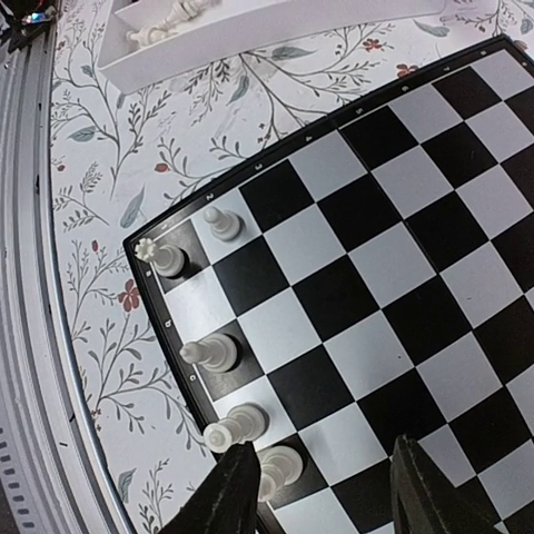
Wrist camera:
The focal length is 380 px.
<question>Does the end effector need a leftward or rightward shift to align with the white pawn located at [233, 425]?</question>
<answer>Left</answer>
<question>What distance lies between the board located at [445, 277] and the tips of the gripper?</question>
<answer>11.0 centimetres</answer>
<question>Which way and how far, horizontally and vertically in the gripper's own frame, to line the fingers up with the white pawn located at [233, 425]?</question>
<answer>Left: 3.6 centimetres / down: 3.4 centimetres</answer>
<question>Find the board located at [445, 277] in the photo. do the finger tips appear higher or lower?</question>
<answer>Lower</answer>
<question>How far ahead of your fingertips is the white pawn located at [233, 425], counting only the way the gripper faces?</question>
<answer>4.0 centimetres</answer>
